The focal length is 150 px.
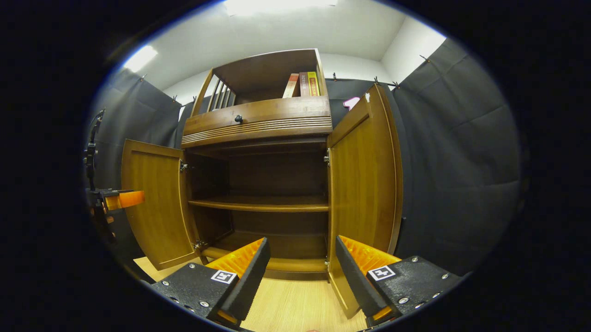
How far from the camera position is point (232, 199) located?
56.0cm

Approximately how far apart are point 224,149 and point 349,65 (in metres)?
1.608

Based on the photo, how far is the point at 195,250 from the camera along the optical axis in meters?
0.423

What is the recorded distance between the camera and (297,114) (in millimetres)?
419

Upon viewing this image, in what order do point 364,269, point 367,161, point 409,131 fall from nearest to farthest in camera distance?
point 364,269 → point 367,161 → point 409,131

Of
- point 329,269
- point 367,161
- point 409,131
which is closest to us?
point 367,161

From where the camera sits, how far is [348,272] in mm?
85

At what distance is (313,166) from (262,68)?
72.4 cm

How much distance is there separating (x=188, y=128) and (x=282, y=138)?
1.352ft

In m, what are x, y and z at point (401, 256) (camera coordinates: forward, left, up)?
(0.666, -0.746, -0.704)

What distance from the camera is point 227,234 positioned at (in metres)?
0.701

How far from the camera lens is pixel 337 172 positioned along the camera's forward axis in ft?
1.139

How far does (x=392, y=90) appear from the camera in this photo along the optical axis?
88.1cm

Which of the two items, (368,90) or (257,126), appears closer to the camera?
(368,90)

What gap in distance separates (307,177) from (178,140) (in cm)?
122.6

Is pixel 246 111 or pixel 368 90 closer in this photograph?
pixel 368 90

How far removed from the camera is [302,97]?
42.9 centimetres

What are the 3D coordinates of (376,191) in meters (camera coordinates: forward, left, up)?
(0.156, -0.095, -0.029)

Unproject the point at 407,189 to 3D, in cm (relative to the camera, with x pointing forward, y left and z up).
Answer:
(76.1, -72.2, -15.1)

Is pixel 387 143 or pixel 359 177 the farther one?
pixel 359 177

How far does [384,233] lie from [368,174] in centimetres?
8.9

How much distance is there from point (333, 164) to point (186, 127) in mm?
590

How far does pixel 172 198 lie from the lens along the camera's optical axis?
0.388 metres
